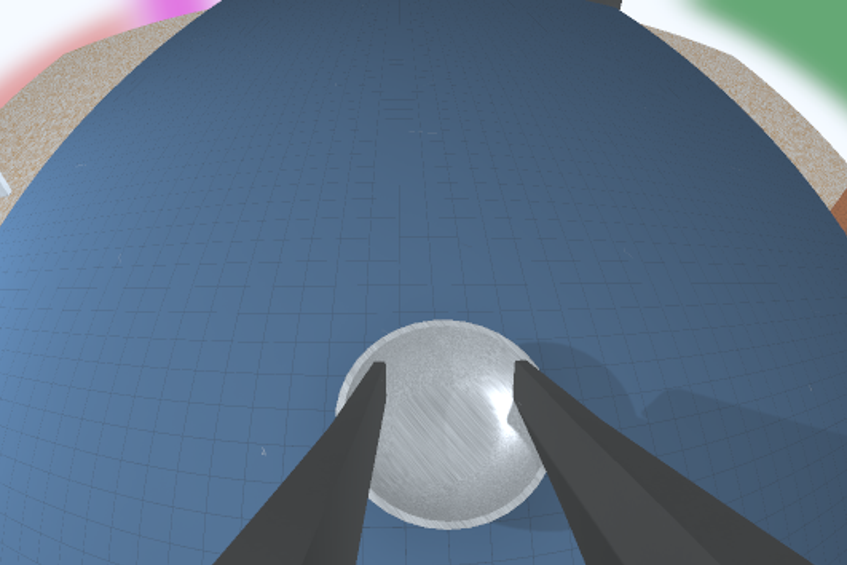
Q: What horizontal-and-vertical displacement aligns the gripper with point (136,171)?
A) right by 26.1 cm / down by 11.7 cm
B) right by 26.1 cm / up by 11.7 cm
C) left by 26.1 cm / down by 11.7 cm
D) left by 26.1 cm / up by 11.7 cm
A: D) left by 26.1 cm / up by 11.7 cm
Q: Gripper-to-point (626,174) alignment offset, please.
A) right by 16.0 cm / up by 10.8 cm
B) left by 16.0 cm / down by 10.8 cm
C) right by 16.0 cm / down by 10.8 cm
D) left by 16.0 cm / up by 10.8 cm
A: A) right by 16.0 cm / up by 10.8 cm
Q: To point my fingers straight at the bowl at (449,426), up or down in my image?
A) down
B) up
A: A) down
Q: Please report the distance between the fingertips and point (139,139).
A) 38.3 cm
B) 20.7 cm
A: A) 38.3 cm
